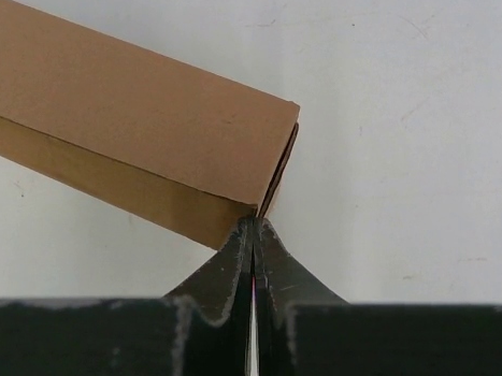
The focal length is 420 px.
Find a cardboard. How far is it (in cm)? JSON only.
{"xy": [178, 145], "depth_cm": 15.9}
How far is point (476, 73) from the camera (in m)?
0.370
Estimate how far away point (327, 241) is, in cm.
34.7
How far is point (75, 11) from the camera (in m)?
0.382
